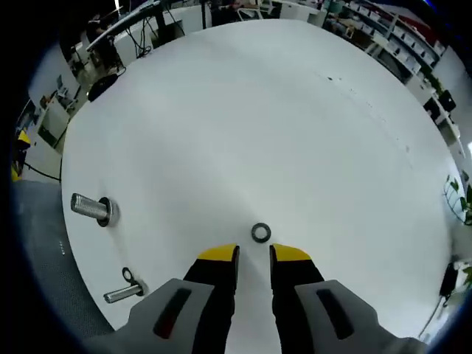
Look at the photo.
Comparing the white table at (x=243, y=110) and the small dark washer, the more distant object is the white table.
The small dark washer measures 0.8 in across.
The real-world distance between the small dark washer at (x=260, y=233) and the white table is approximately 6.0 in.
